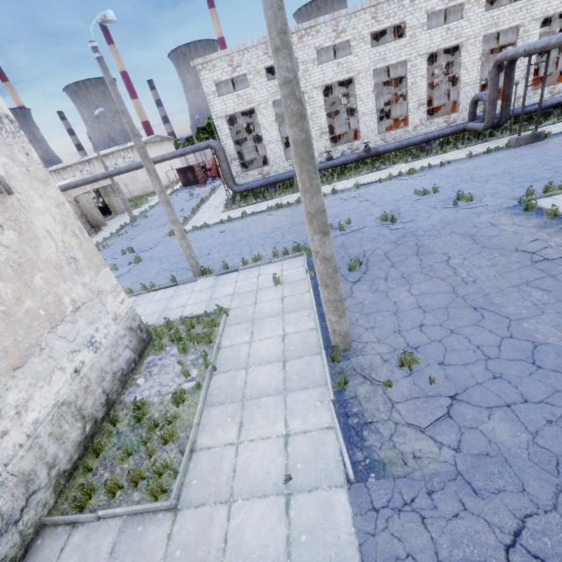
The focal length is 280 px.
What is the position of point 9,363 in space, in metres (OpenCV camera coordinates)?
(-5.14, 1.57, 5.31)

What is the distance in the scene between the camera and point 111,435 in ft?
21.5

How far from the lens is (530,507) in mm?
3812

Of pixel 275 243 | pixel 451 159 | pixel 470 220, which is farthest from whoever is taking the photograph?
pixel 451 159

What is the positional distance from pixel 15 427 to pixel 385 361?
7466 mm

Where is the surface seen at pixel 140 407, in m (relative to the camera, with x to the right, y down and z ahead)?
(-3.56, 3.20, 7.09)

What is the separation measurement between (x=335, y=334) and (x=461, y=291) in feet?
13.1

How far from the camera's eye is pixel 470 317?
6.93 m

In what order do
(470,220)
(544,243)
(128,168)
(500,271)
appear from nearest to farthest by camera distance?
(500,271) < (544,243) < (470,220) < (128,168)

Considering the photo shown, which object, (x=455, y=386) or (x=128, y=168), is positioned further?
(x=128, y=168)

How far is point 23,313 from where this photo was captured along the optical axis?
577 cm

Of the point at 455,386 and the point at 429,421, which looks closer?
the point at 429,421

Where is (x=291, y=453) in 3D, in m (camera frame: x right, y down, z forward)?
(0.20, 3.21, 5.23)

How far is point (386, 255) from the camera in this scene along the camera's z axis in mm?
10523

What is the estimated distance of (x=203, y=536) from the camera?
4.48 metres

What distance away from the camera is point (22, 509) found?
197 inches

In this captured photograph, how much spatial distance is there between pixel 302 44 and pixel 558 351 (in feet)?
91.1

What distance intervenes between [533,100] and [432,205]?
23291 mm

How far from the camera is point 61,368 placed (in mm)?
6293

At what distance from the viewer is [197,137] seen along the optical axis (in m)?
79.1

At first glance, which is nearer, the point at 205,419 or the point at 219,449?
the point at 219,449

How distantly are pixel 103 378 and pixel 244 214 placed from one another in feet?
48.7

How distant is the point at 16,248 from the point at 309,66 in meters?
26.5
